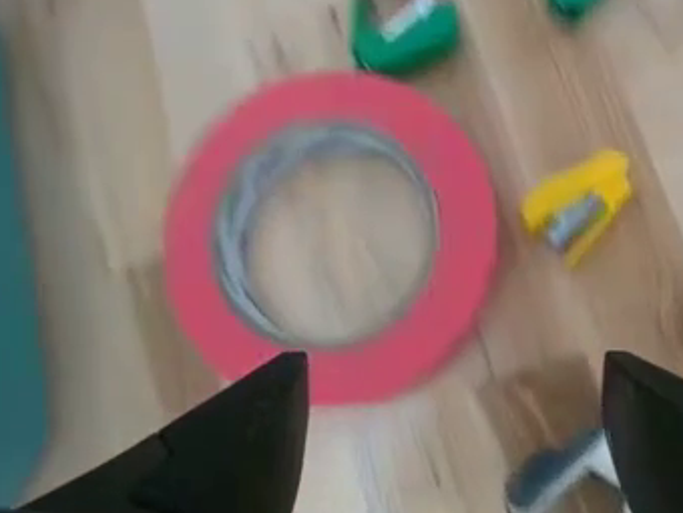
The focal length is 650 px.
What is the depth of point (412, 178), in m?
0.243
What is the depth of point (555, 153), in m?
0.235
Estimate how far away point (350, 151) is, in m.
0.250
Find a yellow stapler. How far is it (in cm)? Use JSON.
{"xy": [571, 206], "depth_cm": 21.4}
